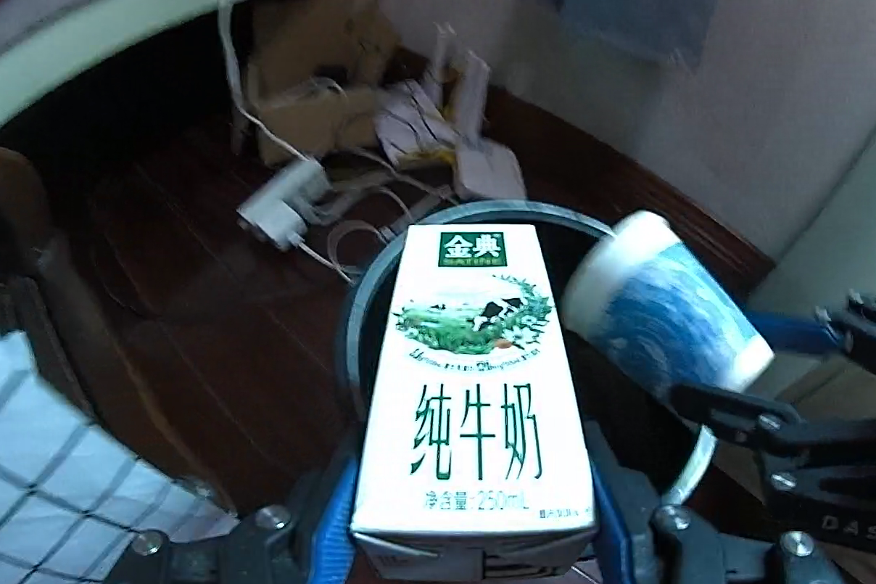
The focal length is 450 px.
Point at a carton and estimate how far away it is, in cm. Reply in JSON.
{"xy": [473, 477], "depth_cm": 9.2}
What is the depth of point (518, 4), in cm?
60.9
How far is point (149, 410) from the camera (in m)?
0.328
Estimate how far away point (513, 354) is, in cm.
12.1
